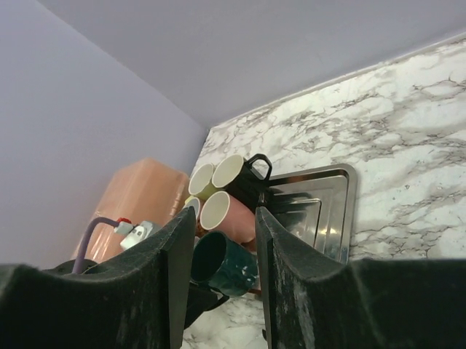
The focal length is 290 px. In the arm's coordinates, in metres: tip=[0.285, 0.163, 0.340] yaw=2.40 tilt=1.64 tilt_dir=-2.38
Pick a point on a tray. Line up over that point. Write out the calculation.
Tray: pixel (313, 203)
Where the gripper would land: (425, 346)
Offset right in the image ≈ -0.082 m
Offset up in the image ≈ 0.251 m
Image right, in the arm's axes = (cos(yaw), sin(yaw)) = (cos(2.40), sin(2.40)) = (-0.737, 0.675)
Image up, in the arm's axes = (-sin(yaw), cos(yaw)) = (-0.675, -0.737)
Move = offset right × image right + offset up × image up = -0.082 × (-0.737, 0.675) + 0.251 × (-0.675, -0.737) = (-0.109, -0.240) m
Goal = tip + move = (0.285, 0.163) + (-0.109, -0.240) = (0.176, -0.077) m
Distance to move = √((-0.109)² + (-0.240)²) = 0.264 m
Lined up before moving (within 0.02 m)? 0.264 ≥ 0.02, so no
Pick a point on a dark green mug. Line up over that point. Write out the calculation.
Dark green mug: pixel (223, 267)
Where the gripper would land: (425, 346)
Offset right in the image ≈ -0.214 m
Offset up in the image ≈ 0.134 m
Image right, in the arm's axes = (cos(yaw), sin(yaw)) = (cos(2.40), sin(2.40)) = (-0.737, 0.675)
Image up, in the arm's axes = (-sin(yaw), cos(yaw)) = (-0.675, -0.737)
Move = offset right × image right + offset up × image up = -0.214 × (-0.737, 0.675) + 0.134 × (-0.675, -0.737) = (0.067, -0.243) m
Goal = tip + move = (0.285, 0.163) + (0.067, -0.243) = (0.352, -0.080) m
Distance to move = √(0.067² + (-0.243)²) = 0.252 m
Lined up before moving (within 0.02 m)? 0.252 ≥ 0.02, so no
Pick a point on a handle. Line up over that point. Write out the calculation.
Handle: pixel (259, 156)
Where the gripper would land: (425, 346)
Offset right in the image ≈ -0.122 m
Offset up in the image ≈ 0.332 m
Image right, in the arm's axes = (cos(yaw), sin(yaw)) = (cos(2.40), sin(2.40)) = (-0.737, 0.675)
Image up, in the arm's axes = (-sin(yaw), cos(yaw)) = (-0.675, -0.737)
Move = offset right × image right + offset up × image up = -0.122 × (-0.737, 0.675) + 0.332 × (-0.675, -0.737) = (-0.134, -0.327) m
Goal = tip + move = (0.285, 0.163) + (-0.134, -0.327) = (0.151, -0.164) m
Distance to move = √((-0.134)² + (-0.327)²) = 0.353 m
Lined up before moving (within 0.02 m)? 0.353 ≥ 0.02, so no
